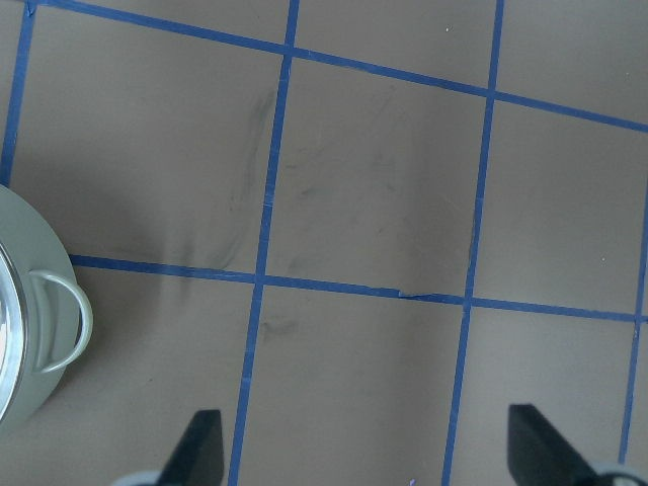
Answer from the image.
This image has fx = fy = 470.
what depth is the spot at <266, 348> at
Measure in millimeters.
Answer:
~480 millimeters
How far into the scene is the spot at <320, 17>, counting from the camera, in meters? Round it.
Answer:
~0.49 meters
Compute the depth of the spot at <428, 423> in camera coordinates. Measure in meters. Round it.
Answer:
~0.52 meters
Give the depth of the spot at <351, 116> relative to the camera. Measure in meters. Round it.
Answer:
~0.50 meters
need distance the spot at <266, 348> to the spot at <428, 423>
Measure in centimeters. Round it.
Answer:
~20 centimeters
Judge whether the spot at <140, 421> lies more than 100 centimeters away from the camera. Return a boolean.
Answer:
False
